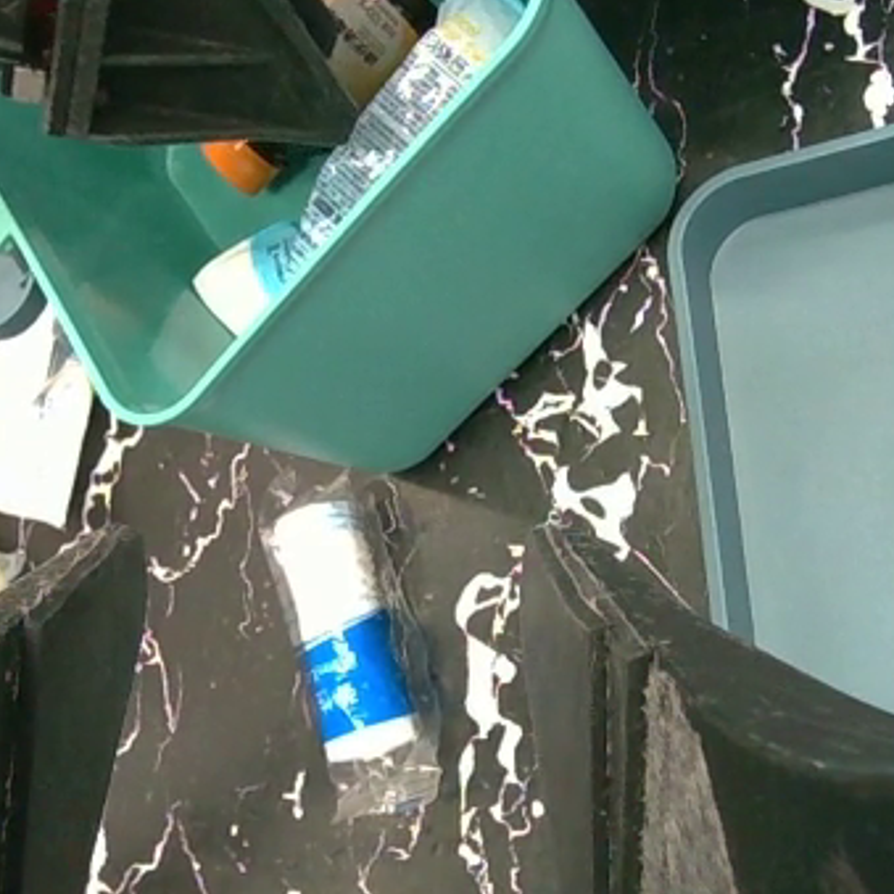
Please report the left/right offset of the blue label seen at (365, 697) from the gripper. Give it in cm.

0.2 cm right

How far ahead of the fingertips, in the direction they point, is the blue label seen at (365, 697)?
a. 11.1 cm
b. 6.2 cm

b.

